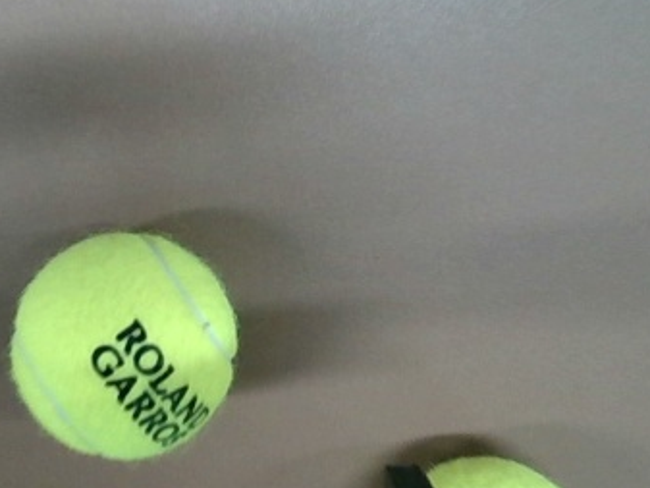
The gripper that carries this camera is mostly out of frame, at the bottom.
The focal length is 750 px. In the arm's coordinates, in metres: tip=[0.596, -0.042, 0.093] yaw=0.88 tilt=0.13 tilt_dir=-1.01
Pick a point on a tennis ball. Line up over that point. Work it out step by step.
Tennis ball: at (122, 350)
Going straight down, the gripper lands at: (181, 386)
Error right in the image ~ -0.015 m
Error up in the image ~ 0.012 m
Image right, in the arm's axes = (cos(yaw), sin(yaw)) = (cos(0.88), sin(0.88)) = (0.637, 0.771)
Image up, in the arm's axes = (-sin(yaw), cos(yaw)) = (-0.771, 0.637)
Move = error right * image right + error up * image up = -0.015 * (0.637, 0.771) + 0.012 * (-0.771, 0.637) = (-0.019, -0.004) m
Target = tip + move = (0.596, -0.042) + (-0.019, -0.004) = (0.577, -0.046) m
Distance to move = sqrt((-0.019)**2 + (-0.004)**2) = 0.019 m
Lined up before moving (within 0.02 m)? 0.019 < 0.02, so yes
